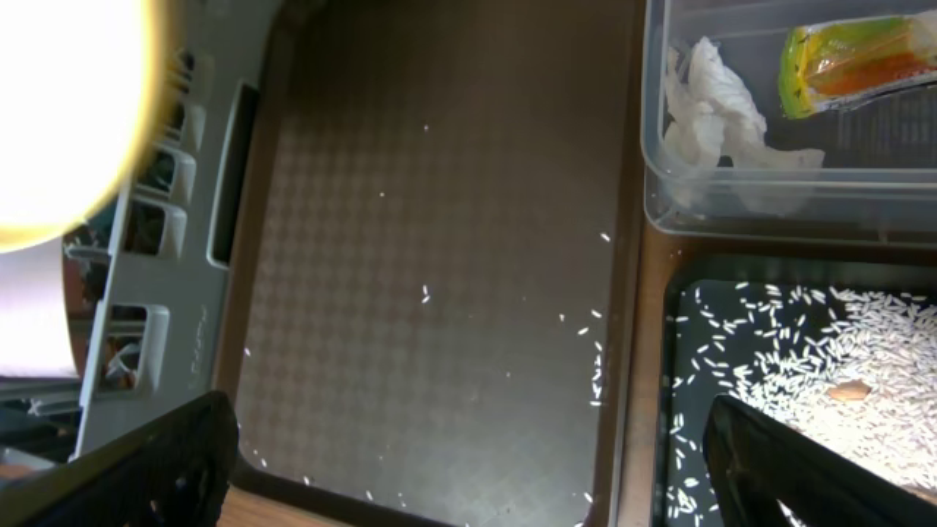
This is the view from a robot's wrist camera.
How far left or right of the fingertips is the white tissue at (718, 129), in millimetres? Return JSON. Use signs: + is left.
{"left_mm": -138}
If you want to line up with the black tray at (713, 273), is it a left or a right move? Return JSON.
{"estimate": "right"}
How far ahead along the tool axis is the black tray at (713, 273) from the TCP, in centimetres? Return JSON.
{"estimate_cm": 17.1}
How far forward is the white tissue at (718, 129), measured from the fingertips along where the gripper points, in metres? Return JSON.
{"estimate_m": 0.195}
